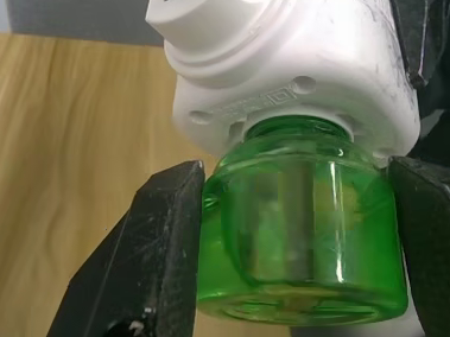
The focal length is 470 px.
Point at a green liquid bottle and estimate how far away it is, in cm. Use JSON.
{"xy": [300, 254], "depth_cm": 8.3}
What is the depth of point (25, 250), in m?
0.354
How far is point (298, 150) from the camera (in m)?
0.089
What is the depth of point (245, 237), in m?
0.088
